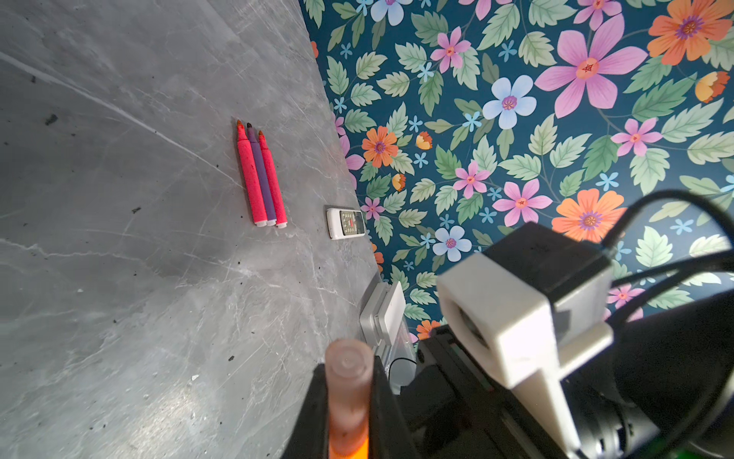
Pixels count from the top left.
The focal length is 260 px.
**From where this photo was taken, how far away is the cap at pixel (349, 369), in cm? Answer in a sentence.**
The cap at pixel (349, 369) sits 7.8 cm from the camera.

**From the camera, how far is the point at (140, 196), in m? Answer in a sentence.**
The point at (140, 196) is at a depth of 0.214 m.

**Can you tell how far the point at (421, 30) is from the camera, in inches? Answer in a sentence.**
The point at (421, 30) has a depth from the camera of 19.9 in.

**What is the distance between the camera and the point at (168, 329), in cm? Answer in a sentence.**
From the lens, the point at (168, 329) is about 21.5 cm away.

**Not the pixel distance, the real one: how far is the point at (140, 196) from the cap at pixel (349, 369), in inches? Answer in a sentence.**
The actual distance between the point at (140, 196) and the cap at pixel (349, 369) is close to 9.2 in.

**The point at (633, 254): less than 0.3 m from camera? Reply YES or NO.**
NO.

